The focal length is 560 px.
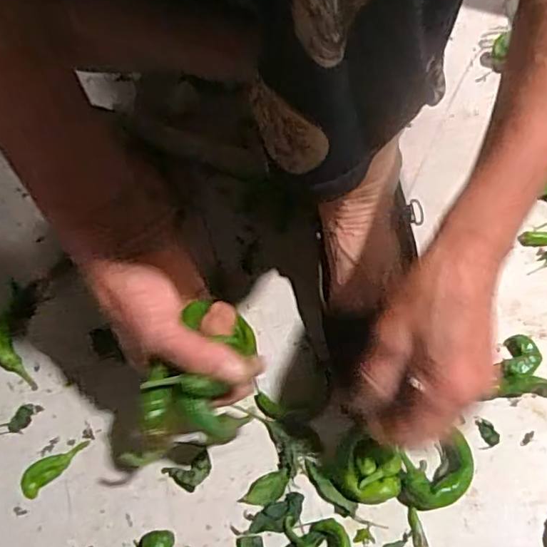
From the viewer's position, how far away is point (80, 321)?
52.5 centimetres

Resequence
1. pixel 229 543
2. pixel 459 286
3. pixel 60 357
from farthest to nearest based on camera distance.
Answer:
pixel 60 357, pixel 229 543, pixel 459 286

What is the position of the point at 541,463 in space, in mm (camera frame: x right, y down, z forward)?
(205, 145, 387)

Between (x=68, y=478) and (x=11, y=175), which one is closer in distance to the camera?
(x=68, y=478)

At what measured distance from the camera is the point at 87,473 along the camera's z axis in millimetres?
449

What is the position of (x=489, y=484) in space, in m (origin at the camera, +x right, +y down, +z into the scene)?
(0.164, 0.161, 0.388)

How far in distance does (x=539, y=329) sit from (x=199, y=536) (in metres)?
0.326

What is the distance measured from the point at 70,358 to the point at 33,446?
7.9 cm

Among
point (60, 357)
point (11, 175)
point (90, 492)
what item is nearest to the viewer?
point (90, 492)

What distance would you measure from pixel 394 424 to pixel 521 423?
0.500ft

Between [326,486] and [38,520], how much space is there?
222 millimetres

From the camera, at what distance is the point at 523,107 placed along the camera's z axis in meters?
0.300

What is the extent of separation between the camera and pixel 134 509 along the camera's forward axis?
426 mm

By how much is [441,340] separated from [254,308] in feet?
0.779

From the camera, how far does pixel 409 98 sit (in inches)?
11.89

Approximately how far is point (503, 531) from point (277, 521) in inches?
6.65

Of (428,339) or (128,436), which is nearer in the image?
(428,339)

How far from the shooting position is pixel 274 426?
44.0cm

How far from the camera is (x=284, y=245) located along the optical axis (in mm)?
532

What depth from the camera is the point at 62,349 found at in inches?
20.18

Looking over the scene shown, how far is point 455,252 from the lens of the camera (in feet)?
0.988

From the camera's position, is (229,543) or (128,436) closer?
(229,543)

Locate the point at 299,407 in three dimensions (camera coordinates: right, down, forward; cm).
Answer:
(2.3, 11.1, 44.8)
